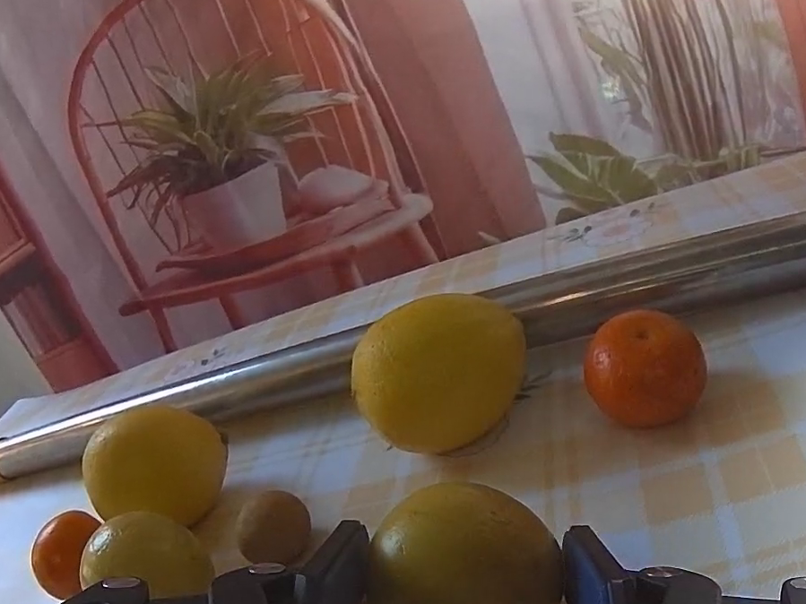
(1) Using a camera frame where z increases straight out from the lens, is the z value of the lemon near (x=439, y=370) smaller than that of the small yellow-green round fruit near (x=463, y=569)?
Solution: no
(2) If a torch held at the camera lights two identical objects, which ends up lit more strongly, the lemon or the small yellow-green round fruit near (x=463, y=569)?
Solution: the small yellow-green round fruit
